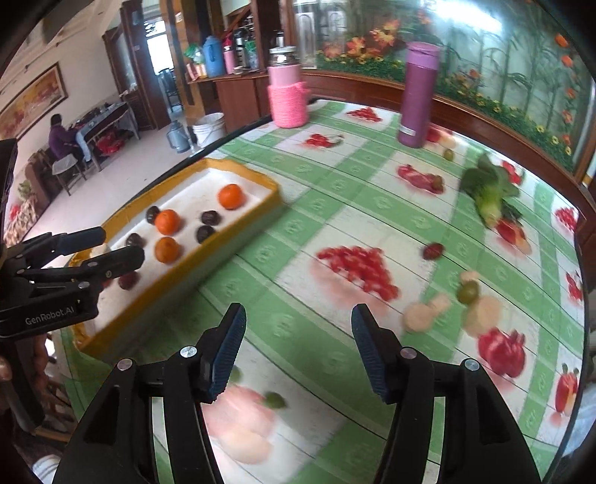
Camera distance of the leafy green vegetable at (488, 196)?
239 millimeters from the camera.
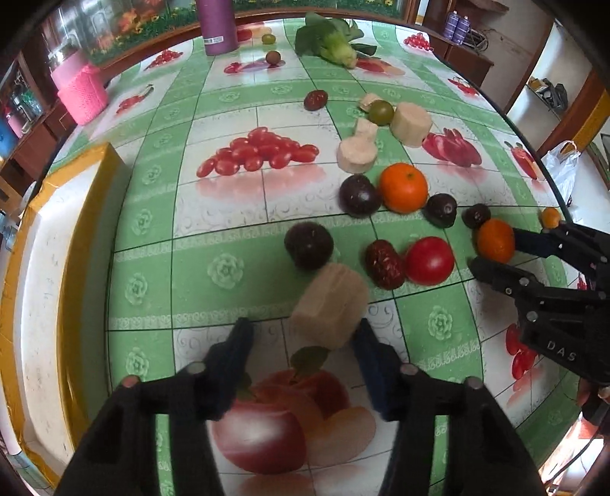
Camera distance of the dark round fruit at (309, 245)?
119 millimeters from the camera.
